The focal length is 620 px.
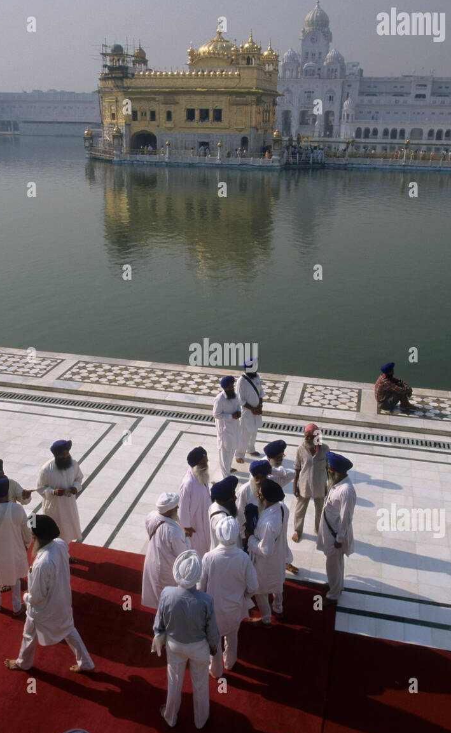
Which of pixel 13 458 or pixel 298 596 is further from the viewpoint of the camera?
pixel 13 458

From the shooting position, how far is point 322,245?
18394 millimetres

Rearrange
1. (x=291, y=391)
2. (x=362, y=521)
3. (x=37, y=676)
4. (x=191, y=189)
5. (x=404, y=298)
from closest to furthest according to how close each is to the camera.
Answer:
1. (x=37, y=676)
2. (x=362, y=521)
3. (x=291, y=391)
4. (x=404, y=298)
5. (x=191, y=189)

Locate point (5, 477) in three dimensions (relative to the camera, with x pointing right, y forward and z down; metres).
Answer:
(-1.46, 4.06, 0.74)

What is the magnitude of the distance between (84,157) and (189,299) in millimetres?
43386

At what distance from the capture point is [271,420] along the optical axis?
7.31 m

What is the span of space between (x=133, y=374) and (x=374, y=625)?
5.23m

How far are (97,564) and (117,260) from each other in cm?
1214

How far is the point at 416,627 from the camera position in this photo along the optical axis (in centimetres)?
419

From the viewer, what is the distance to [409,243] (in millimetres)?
18845

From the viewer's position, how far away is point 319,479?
199 inches

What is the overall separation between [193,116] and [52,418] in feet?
139

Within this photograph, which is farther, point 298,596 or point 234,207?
point 234,207

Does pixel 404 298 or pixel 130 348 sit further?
pixel 404 298

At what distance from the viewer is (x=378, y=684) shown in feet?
12.2

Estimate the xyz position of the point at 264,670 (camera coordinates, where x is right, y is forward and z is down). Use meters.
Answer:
(0.24, 3.81, 1.91)

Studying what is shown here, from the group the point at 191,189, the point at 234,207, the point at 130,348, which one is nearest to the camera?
the point at 130,348

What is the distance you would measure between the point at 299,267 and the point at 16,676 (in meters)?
13.1

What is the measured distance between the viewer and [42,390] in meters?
7.99

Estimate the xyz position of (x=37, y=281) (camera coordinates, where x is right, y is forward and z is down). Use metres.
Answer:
(-4.29, 14.08, -1.92)

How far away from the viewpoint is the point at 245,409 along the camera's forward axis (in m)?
6.23

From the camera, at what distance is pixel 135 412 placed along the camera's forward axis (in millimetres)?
7452

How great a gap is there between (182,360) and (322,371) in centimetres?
218
